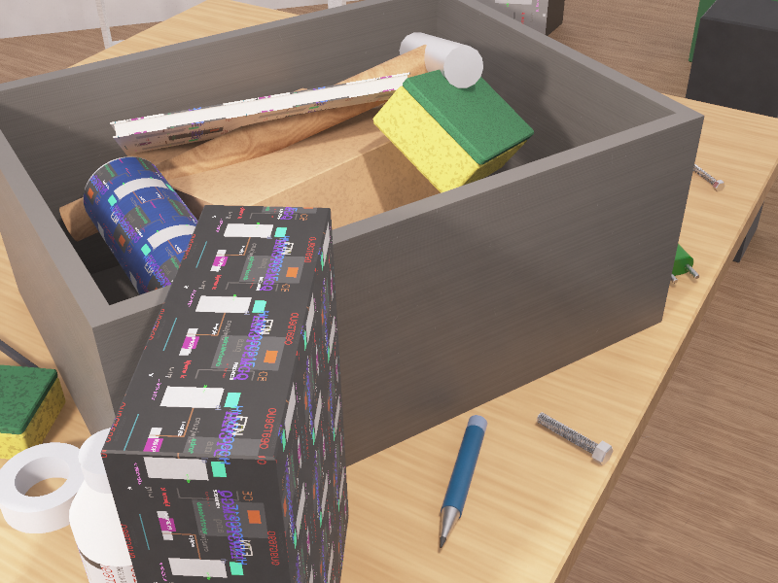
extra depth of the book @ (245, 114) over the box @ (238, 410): 25 cm
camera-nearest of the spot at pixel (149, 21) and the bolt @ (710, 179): The bolt @ (710, 179)
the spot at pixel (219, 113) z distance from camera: 57 cm
